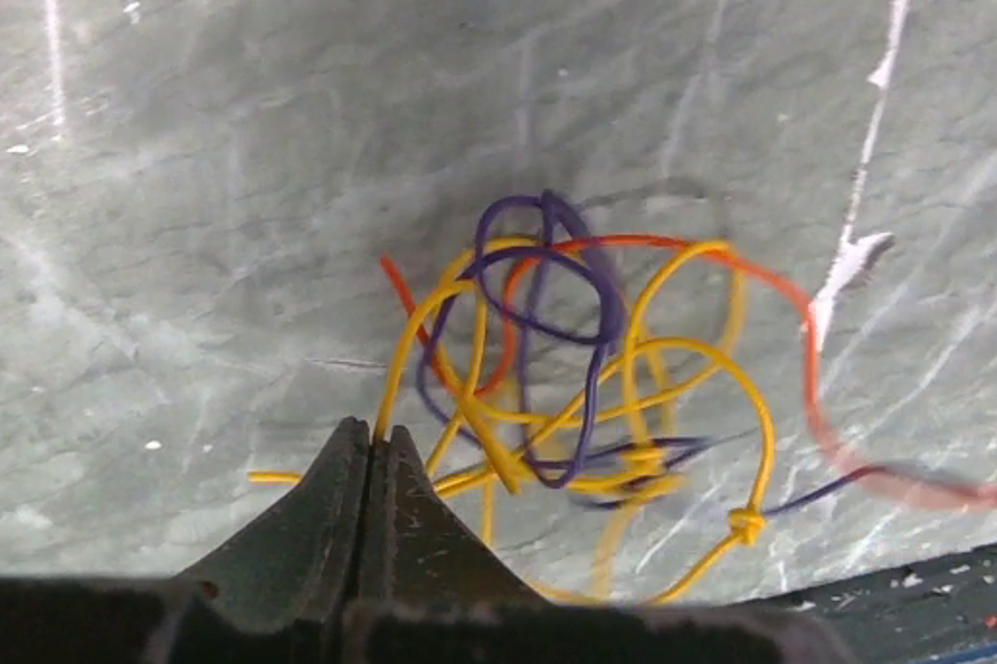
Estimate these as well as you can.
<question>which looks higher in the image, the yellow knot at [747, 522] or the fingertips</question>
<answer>the fingertips</answer>
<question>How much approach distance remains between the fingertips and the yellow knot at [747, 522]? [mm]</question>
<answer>25</answer>
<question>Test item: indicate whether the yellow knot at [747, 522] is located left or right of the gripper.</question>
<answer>right</answer>
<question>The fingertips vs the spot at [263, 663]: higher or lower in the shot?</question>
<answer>higher</answer>
